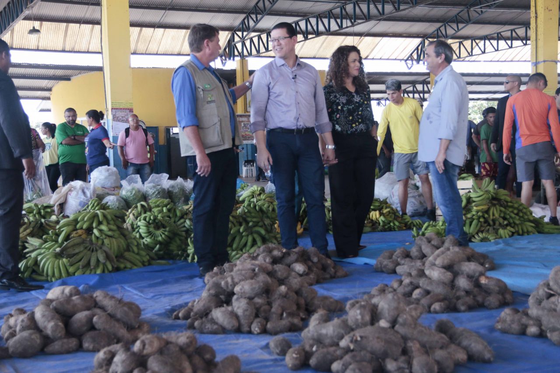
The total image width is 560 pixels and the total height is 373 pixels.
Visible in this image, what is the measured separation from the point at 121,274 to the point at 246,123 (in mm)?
13705

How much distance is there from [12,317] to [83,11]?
623 inches

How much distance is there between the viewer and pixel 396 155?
6730mm

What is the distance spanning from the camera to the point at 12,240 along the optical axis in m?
3.79

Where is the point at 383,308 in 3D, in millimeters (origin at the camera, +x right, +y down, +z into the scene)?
(430, 503, 2268)

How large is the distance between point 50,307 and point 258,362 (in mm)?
1059

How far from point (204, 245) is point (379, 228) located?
2899 mm

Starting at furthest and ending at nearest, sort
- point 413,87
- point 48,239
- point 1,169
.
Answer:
point 413,87 → point 48,239 → point 1,169

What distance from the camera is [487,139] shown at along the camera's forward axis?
32.4ft

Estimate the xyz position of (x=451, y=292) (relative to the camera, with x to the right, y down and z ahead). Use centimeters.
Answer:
(93, 58, 297)

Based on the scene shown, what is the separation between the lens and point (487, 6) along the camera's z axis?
18.4m

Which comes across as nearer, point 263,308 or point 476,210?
point 263,308

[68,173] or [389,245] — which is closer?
[389,245]

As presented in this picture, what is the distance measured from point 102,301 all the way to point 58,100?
22.4 m

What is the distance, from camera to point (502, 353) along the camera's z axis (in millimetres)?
2314

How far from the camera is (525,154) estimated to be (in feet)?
19.9

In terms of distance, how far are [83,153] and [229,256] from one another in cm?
488

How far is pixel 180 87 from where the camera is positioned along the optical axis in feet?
12.6

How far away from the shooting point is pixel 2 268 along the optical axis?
382 cm

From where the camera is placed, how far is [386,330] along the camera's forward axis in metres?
2.06

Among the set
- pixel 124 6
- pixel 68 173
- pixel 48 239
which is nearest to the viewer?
pixel 48 239

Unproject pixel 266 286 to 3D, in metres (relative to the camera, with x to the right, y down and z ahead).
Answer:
(-0.07, 0.52, 2.83)
